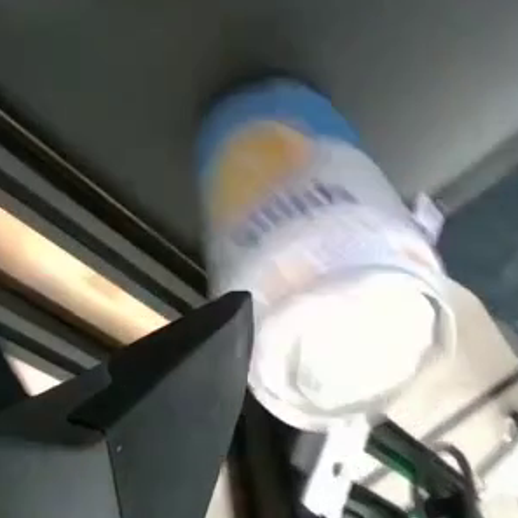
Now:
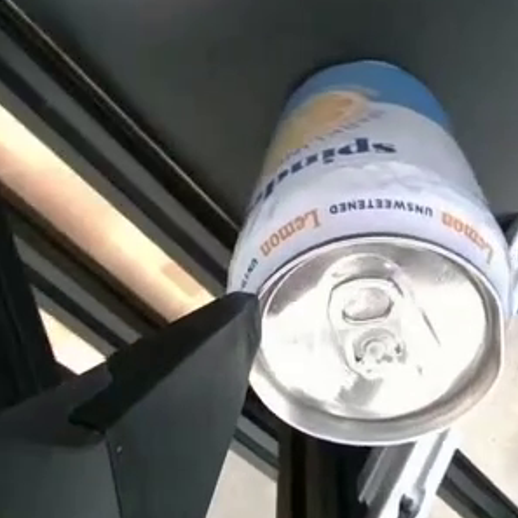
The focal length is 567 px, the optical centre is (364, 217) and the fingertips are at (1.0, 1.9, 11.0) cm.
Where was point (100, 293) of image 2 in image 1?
[26, 311]
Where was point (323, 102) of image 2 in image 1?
[258, 137]
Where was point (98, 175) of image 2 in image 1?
[15, 201]
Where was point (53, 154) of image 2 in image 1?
out of view
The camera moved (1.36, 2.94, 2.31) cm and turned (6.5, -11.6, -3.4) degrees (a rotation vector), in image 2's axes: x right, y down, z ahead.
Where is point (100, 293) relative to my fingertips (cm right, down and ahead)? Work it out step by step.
Match in image 1: (26, 311)
Lens distortion: small
Corrected for the turn = (26, 311) rotated by (-6.5, 11.6, 3.4) degrees = (155, 351)
Parallax in y = 351 - 293 = 58 px
Pixels from centre = 351 - 217 = 134 px
Depth = (focal length * move down - pixels from centre * move ahead) / parallax = (567 * 2.94 - 134 * 2.31) / 58 = (1666.98 - 309.54) / 58 = 1357.44 / 58 = 23.4 cm
Right of the camera = (x - centre x) * depth / focal length = (100 - 364) * 23.4 / 567 = -10.9 cm
Down from the camera = (y - centre y) * depth / focal length = (293 - 217) * 23.4 / 567 = 3.1 cm
From the fingertips = (right, down, depth) - fingertips = (-10.9, 3.1, 23.4) - (1.0, 1.9, 11.0) = (-11.9, 1.2, 12.4) cm
Would the fingertips close on that exact spot? no
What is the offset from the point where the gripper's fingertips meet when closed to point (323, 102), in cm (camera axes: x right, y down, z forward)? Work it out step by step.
Match in image 1: (258, 137)
Lens distortion: small
Corrected for the turn = (258, 137) rotated by (-6.5, 11.6, 3.4) degrees = (377, 200)
Parallax in y = 200 - 102 = 98 px
Pixels from centre = 200 - 217 = -17 px
Depth = (focal length * move down - pixels from centre * move ahead) / parallax = (567 * 2.94 - (-17) * 2.31) / 98 = (1666.98 - (-39.27)) / 98 = 1706.25 / 98 = 17.4 cm
Right of the camera = (x - centre x) * depth / focal length = (323 - 364) * 17.4 / 567 = -1.3 cm
Down from the camera = (y - centre y) * depth / focal length = (102 - 217) * 17.4 / 567 = -3.5 cm
From the fingertips = (right, down, depth) - fingertips = (-1.3, -3.5, 17.4) - (1.0, 1.9, 11.0) = (-2.3, -5.4, 6.4) cm
Would the fingertips close on that exact spot? no
